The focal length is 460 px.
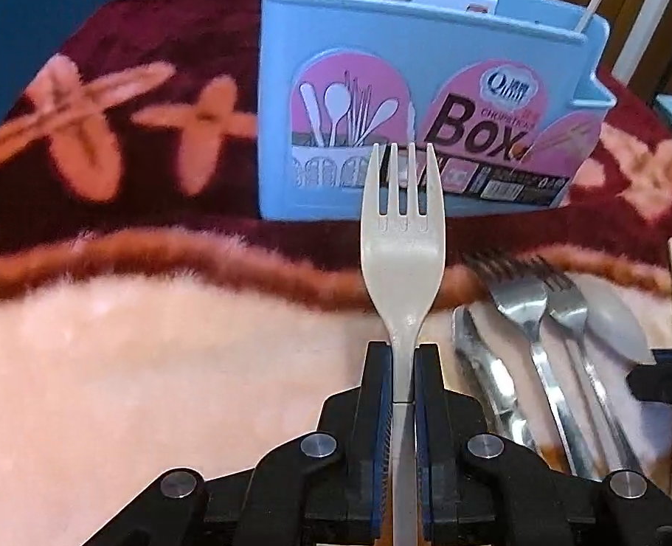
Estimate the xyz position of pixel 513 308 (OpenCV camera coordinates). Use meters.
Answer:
(0.076, 0.016, 0.186)

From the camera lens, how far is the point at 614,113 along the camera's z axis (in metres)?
0.345

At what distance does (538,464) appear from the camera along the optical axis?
71 millimetres

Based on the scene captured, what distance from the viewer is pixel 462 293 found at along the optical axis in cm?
20.6

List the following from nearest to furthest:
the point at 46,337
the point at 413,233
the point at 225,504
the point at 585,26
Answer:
the point at 225,504, the point at 413,233, the point at 46,337, the point at 585,26

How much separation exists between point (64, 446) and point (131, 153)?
0.167 meters

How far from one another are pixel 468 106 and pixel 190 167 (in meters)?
0.152

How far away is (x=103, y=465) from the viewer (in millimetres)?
144

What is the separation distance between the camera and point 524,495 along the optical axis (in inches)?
2.53

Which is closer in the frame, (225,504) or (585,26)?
(225,504)

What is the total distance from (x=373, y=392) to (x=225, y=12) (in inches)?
15.66

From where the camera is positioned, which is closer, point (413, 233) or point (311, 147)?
point (413, 233)

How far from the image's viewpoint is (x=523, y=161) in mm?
218

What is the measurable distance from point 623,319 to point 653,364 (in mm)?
31

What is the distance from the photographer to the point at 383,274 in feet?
0.434

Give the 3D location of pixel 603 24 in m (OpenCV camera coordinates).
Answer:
(0.151, -0.144, 0.201)

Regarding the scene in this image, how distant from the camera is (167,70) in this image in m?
0.300

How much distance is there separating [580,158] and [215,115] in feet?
0.735

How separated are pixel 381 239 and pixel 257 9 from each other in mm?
354

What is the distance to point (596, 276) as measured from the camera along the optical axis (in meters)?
0.220

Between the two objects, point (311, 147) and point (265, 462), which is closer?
point (265, 462)

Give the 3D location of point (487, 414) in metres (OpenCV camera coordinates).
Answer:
(0.060, 0.058, 0.171)

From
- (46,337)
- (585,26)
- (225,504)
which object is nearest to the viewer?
(225,504)
